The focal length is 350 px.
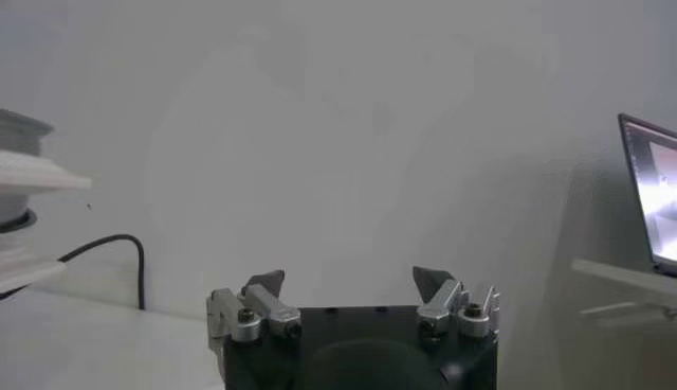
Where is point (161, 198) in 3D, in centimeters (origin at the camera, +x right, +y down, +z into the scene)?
(-25.2, -0.4, 48.8)

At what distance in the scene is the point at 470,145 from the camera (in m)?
0.561

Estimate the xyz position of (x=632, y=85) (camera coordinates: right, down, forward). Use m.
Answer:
(0.513, -0.204, 0.608)

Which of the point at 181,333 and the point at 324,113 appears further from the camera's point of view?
the point at 324,113

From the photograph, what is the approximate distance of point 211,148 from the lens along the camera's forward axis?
1.626ft

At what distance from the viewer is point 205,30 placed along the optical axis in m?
0.491

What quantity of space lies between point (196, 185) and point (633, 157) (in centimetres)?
64.8

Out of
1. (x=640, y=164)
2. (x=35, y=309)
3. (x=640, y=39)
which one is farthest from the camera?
(x=640, y=39)

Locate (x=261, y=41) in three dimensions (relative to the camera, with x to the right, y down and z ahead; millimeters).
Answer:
(-115, -231, 503)

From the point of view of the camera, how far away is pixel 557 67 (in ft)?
1.908

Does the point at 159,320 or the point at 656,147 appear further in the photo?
the point at 656,147

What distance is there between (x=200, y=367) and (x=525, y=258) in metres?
0.513

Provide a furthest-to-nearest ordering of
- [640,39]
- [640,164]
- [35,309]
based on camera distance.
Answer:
[640,39] > [640,164] > [35,309]

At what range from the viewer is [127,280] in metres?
0.483

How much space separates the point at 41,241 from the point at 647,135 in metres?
0.902

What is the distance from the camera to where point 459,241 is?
561 millimetres

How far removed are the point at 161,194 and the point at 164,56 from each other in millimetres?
192

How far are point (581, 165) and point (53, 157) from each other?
2.671 ft

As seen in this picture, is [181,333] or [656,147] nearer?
[181,333]

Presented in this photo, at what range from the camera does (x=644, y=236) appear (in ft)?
1.551

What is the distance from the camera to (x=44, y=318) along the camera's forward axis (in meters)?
0.410

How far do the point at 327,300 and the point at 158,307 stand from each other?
0.791ft

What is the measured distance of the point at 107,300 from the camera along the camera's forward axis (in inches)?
18.97
